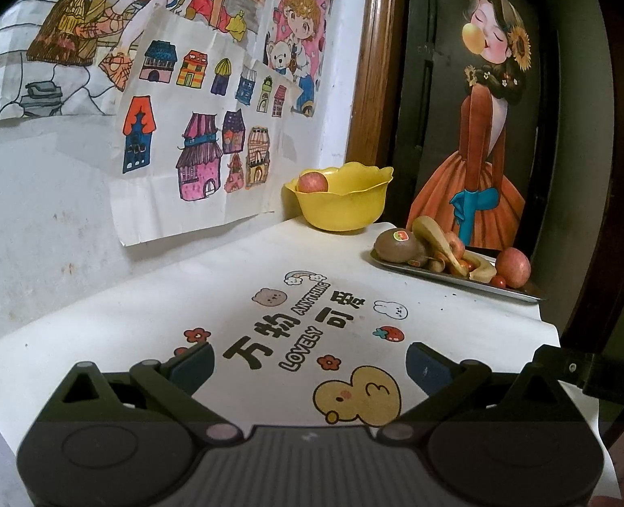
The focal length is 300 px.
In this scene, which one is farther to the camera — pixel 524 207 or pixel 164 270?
pixel 524 207

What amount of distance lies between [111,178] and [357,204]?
402 mm

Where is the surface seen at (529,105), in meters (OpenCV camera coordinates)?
(0.927, -0.654, 0.917)

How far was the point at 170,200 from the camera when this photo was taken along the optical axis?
1.031 feet

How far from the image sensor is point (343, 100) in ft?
2.292

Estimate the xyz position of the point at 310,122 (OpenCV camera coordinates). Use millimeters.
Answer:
(-2, -301, 645)

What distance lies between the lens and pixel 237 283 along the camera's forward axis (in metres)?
0.327

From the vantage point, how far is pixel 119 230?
0.248m

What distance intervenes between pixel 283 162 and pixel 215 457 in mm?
568

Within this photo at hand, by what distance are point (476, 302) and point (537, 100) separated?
1217mm

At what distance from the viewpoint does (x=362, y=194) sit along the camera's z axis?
512 millimetres

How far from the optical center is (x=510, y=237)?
1113mm

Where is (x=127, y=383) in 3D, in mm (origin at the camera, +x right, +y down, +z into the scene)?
(-58, 40, 75)

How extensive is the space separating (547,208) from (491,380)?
181.2 cm

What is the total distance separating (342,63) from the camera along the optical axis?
0.667 meters

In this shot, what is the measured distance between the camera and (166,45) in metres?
0.234

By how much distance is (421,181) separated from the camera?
3.121ft

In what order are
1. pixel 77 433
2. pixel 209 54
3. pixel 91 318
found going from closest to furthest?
pixel 77 433
pixel 91 318
pixel 209 54

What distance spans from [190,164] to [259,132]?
165mm

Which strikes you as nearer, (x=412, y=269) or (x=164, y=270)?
(x=164, y=270)

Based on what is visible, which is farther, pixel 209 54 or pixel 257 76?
pixel 257 76

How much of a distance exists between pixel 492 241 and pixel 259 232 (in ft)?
3.376

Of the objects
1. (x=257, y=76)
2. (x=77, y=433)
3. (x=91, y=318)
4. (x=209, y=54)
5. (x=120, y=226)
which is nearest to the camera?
(x=77, y=433)
